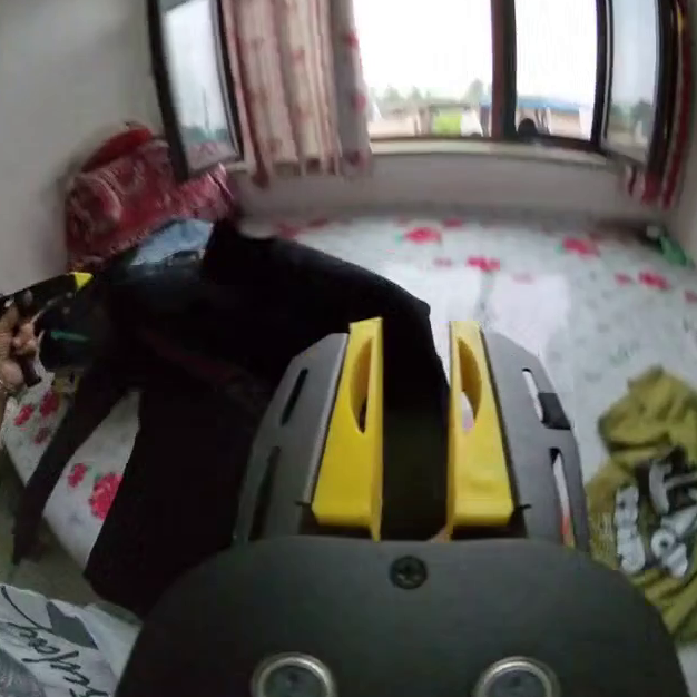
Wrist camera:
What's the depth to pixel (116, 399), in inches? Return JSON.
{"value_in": 39.1}
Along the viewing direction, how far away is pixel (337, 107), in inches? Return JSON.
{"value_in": 63.8}
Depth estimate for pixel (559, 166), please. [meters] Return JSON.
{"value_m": 1.458}
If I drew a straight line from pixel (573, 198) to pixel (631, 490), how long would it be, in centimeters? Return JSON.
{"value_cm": 189.9}
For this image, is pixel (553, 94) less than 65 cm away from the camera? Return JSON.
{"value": false}
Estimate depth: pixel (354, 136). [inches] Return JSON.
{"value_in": 67.4}
